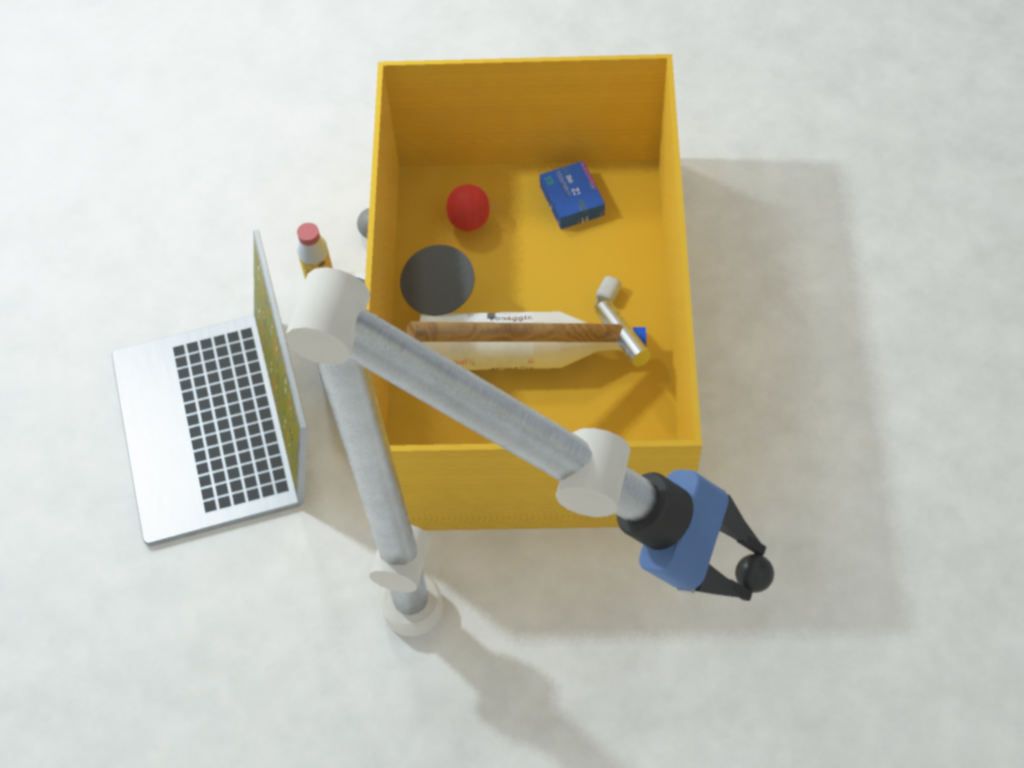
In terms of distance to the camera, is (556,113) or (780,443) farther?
(556,113)

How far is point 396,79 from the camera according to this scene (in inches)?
79.55

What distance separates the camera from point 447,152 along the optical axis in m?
2.16

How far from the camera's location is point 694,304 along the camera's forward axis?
204.5cm

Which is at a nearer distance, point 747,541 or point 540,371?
point 747,541

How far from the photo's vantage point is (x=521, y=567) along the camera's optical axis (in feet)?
6.08

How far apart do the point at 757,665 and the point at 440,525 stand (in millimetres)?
431

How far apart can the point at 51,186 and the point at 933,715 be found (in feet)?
4.74

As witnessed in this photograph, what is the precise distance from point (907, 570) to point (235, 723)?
848mm

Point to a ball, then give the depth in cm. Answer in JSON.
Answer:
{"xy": [754, 572], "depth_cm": 148.3}

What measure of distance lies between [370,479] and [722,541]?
573mm

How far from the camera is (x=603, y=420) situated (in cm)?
195.4

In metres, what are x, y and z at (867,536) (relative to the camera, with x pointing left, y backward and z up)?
(-0.450, -1.859, -0.193)

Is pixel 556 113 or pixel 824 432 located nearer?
pixel 824 432

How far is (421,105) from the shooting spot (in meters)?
2.07

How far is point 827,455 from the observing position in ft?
6.30

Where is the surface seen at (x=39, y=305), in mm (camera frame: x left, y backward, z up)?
(670, -2083, 111)

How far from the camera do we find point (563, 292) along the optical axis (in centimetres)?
205.9

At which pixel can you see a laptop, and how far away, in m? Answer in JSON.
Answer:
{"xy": [214, 421], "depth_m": 1.963}
